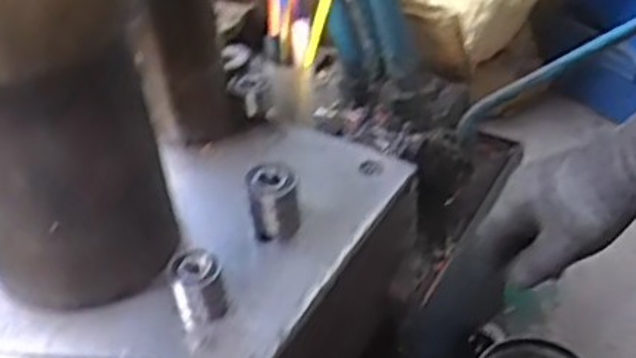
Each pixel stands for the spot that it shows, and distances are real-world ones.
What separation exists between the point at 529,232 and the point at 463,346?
0.381m

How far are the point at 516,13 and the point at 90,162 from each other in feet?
2.681

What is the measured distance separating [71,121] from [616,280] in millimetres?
843

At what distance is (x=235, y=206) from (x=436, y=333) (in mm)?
366

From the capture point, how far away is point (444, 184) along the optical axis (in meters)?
0.856

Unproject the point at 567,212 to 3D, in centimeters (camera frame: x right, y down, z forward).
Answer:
(17.0, 2.3, 57.7)

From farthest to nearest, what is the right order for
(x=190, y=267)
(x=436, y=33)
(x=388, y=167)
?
(x=436, y=33) → (x=388, y=167) → (x=190, y=267)

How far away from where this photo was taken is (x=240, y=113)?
70.3 cm

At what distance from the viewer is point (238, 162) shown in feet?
2.198

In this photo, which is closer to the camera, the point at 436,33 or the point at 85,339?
the point at 85,339

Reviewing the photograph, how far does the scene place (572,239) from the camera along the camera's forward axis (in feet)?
1.892

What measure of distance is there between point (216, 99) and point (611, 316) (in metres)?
0.668

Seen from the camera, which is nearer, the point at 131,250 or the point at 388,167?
the point at 131,250

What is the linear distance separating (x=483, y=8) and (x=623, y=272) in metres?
0.402

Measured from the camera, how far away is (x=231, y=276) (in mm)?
587

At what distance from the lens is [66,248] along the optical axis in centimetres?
52.9

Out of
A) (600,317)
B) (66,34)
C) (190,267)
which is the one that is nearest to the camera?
(66,34)

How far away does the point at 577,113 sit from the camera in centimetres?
142.9

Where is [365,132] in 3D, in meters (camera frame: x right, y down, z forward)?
(0.046, -0.045, 0.836)

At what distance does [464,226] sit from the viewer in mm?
884

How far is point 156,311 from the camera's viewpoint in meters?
0.572

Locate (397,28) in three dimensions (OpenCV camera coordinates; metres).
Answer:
(0.072, -0.136, 0.782)

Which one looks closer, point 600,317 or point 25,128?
point 25,128
